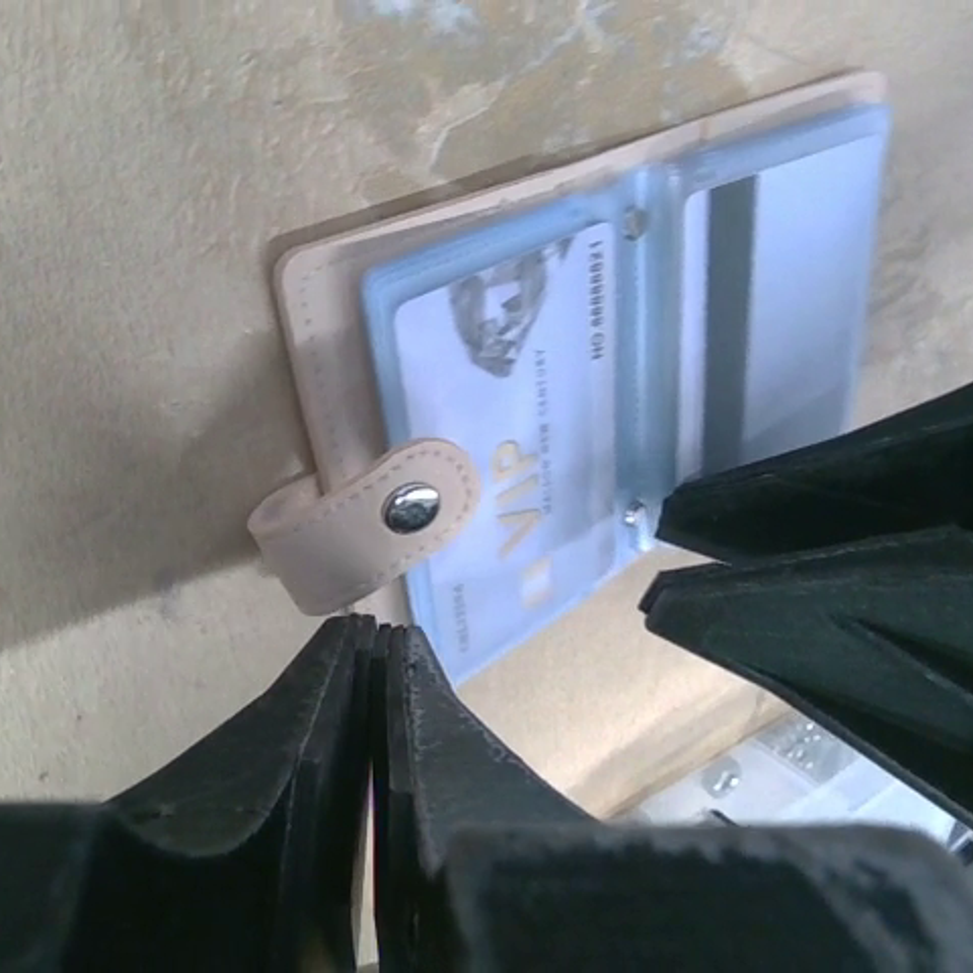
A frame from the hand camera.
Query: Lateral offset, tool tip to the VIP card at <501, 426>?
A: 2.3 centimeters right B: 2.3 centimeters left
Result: A
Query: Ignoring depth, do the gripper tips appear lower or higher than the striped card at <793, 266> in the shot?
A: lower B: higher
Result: A
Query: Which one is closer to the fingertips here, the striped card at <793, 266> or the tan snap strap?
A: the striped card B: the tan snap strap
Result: B
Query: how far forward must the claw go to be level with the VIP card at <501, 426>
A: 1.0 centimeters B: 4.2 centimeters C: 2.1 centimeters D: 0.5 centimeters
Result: B
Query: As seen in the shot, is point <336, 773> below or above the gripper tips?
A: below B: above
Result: A
